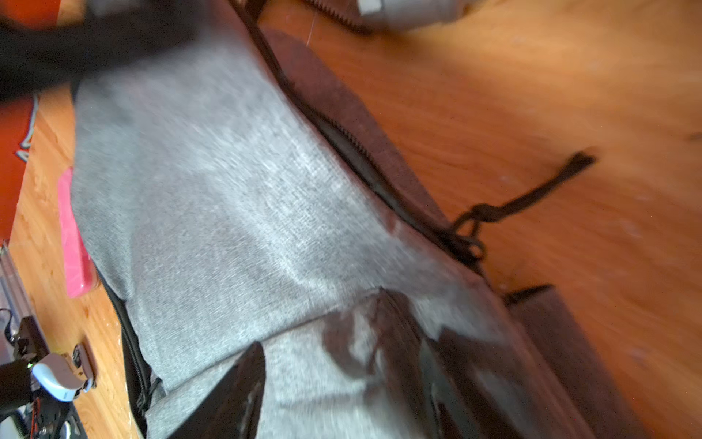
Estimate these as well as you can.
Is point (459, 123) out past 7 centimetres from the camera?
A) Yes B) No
A
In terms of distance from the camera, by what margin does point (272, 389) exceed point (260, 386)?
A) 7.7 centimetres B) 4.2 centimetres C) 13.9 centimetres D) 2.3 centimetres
B
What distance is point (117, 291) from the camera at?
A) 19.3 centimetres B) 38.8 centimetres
A
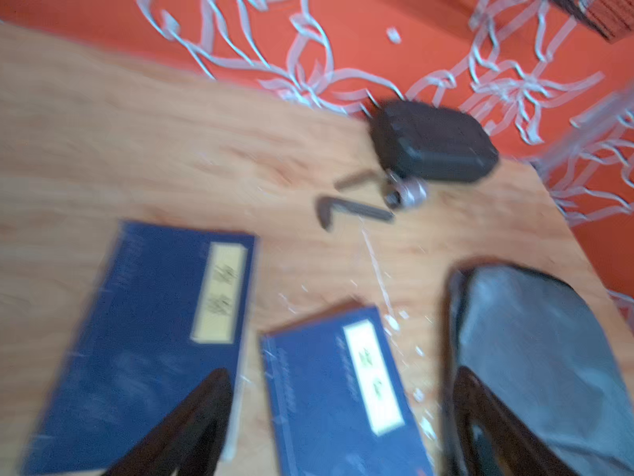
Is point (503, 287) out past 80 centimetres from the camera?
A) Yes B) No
B
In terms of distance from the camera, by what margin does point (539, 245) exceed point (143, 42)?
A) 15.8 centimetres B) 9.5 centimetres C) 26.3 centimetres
B
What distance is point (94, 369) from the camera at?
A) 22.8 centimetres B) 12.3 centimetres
A
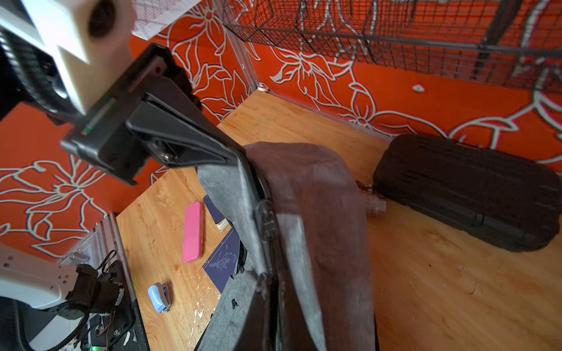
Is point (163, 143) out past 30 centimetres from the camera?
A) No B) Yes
A
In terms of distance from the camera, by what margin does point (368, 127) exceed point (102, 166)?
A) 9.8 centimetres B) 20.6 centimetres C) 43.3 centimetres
C
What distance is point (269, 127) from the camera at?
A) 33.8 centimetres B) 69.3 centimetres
B
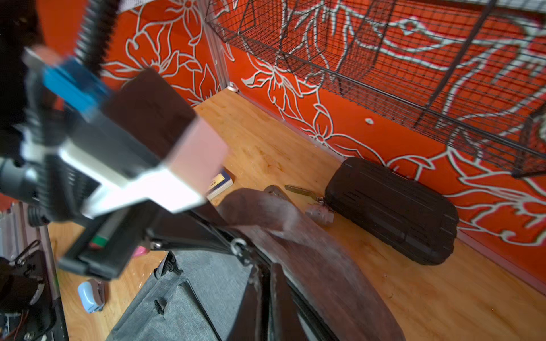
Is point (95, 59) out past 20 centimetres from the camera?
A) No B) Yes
A
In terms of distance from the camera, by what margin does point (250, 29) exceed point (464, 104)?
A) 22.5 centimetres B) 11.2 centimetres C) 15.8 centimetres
A
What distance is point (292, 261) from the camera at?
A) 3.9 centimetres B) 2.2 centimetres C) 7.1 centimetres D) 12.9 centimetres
D
